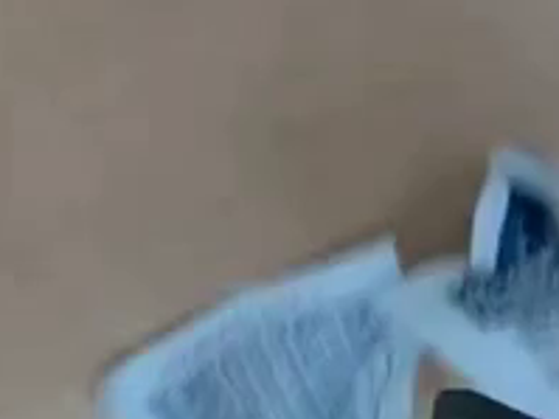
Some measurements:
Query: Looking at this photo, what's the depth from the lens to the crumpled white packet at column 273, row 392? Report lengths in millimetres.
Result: 137 millimetres.
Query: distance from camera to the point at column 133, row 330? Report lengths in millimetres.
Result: Close to 129 millimetres.
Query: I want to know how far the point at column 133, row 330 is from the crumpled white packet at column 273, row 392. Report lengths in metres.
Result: Looks like 0.024 metres.
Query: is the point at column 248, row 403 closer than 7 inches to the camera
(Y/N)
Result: Y.
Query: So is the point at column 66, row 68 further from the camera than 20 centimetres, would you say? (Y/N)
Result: N.
